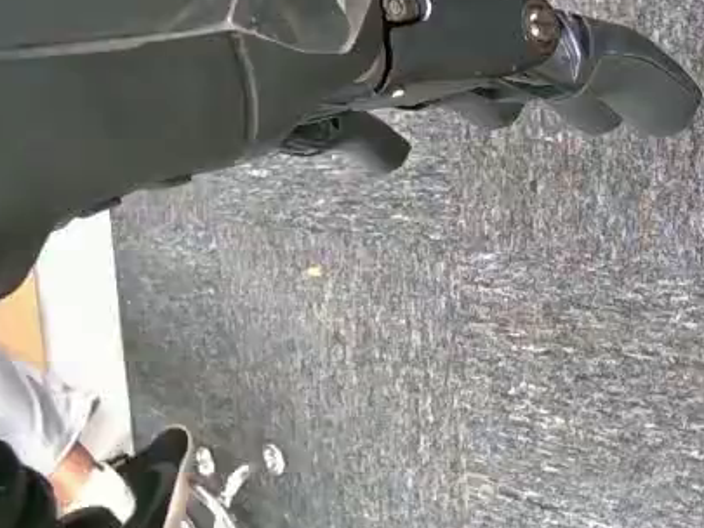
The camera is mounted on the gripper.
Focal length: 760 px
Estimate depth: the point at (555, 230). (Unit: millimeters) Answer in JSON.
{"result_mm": 547}

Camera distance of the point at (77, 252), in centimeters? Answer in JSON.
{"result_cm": 114.2}

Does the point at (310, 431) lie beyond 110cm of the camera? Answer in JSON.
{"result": false}

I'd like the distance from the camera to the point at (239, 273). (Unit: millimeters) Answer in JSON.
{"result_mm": 864}

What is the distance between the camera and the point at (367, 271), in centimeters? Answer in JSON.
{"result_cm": 70.9}

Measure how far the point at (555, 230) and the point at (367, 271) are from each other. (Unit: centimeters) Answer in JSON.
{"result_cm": 21.3}

